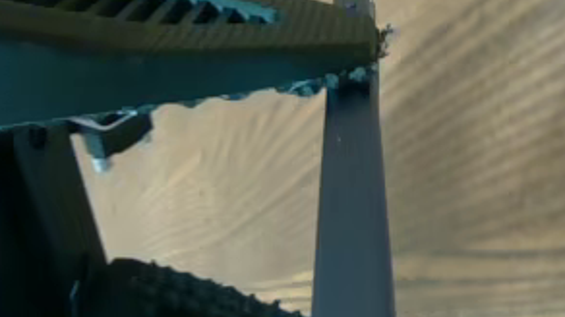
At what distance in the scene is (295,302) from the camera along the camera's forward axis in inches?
16.06

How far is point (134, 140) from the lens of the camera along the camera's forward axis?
0.208 meters

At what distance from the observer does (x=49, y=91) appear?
86mm

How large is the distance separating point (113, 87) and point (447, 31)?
0.786 ft

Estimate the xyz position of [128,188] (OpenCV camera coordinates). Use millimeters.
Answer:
(-167, 34, 735)

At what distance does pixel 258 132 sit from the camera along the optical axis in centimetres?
46.6

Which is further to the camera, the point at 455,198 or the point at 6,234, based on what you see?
the point at 455,198

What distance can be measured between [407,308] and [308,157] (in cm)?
12.7

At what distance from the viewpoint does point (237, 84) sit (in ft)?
0.301

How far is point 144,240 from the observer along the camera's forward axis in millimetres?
677

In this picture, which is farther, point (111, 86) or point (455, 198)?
point (455, 198)

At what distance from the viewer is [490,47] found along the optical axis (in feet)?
0.895

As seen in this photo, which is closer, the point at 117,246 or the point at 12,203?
the point at 12,203

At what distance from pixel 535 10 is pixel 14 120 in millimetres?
224

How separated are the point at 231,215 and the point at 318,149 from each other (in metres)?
0.130

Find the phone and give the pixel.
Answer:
(356, 242)

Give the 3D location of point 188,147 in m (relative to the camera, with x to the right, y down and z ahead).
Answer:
(-0.081, -0.009, 0.583)

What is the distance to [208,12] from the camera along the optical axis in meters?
0.105
